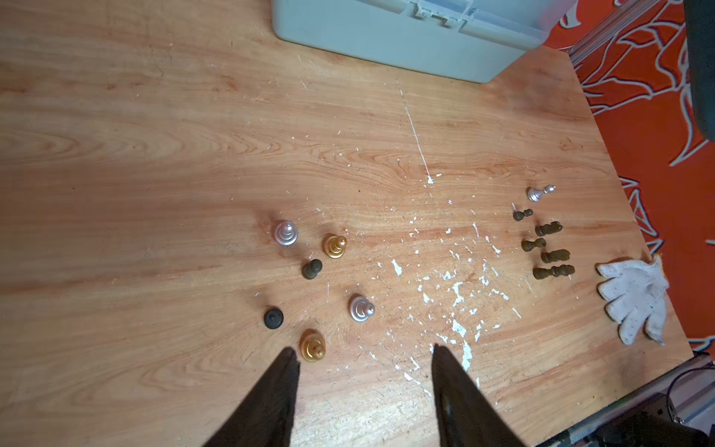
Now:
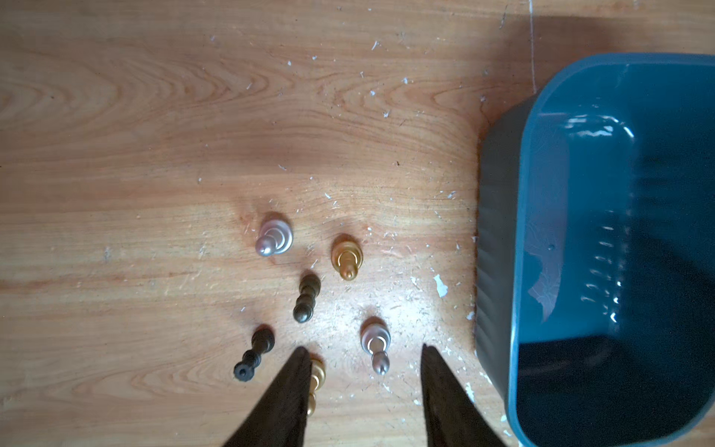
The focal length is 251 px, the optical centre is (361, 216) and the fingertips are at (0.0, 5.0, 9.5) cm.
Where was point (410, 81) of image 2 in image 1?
[360, 150]
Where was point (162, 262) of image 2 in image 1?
[194, 258]
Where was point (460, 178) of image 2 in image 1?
[395, 199]
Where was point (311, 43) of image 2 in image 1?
[305, 129]
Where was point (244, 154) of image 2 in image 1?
[263, 183]
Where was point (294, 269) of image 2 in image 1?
[297, 260]
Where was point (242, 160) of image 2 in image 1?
[262, 187]
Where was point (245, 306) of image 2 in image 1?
[258, 291]
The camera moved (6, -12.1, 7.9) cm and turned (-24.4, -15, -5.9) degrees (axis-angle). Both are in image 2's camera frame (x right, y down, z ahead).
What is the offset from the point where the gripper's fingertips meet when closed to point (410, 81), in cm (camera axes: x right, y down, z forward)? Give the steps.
Same point in image 1: (360, 150)
Lens distortion: small
With the camera's turn undone = (360, 150) rotated by (24.4, 15, 5.9) degrees = (452, 9)
Parallax in y = 9 - 81 = -72 px
Pixels from centre = 9 - 216 = -207 px
Depth = (focal length × move down - pixels from centre × move ahead) / parallax = (251 × (-12.1) - (-207) × 7.9) / (-72) = (-3037.1 - (-1635.3)) / (-72) = -1401.8 / (-72) = 19.5 cm
Right of the camera ≈ 3.8 cm
Down from the camera ≈ -9.9 cm
Offset = (right, down, depth) - fingertips = (3.8, -9.9, 19.5) - (0.0, 5.0, 9.5) = (3.8, -14.9, 10.0) cm
If I closed now, would that point be between the fingertips? no
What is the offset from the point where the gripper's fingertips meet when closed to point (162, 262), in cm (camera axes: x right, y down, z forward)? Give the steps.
Same point in image 1: (194, 258)
Lens distortion: small
With the camera's turn undone = (194, 258) rotated by (24.4, 15, 5.9) degrees = (275, 137)
Parallax in y = 137 - 262 = -125 px
Pixels from centre = 137 - 216 = -79 px
Depth = (focal length × move down - pixels from centre × move ahead) / parallax = (251 × (-12.1) - (-79) × 7.9) / (-125) = (-3037.1 - (-624.1)) / (-125) = -2413 / (-125) = 19.3 cm
Right of the camera ≈ -15.3 cm
Down from the camera ≈ 3.4 cm
Offset = (right, down, depth) - fingertips = (-15.3, 3.4, 19.3) - (0.0, 5.0, 9.5) = (-15.3, -1.6, 9.8) cm
If I closed now, would that point be between the fingertips? no
